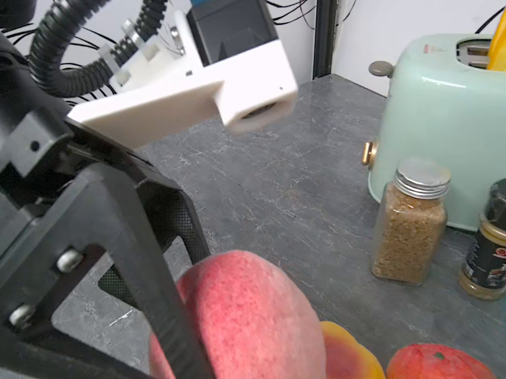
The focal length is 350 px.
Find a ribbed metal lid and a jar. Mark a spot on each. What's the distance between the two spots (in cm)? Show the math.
Ribbed metal lid: at (422, 177), depth ≈ 29.4 cm
Jar: at (411, 221), depth ≈ 30.8 cm
Gap in the image plane ≈ 3.4 cm
Depth gap = 30.8 - 29.4 = 1.4 cm
Distance = sqrt(gap in the image plane^2 + depth gap^2) = sqrt(3.4^2 + 1.4^2) = 3.7 cm
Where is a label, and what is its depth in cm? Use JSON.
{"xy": [492, 258], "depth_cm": 30.6}
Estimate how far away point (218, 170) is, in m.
0.536
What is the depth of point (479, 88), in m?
0.307
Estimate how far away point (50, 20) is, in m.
0.115
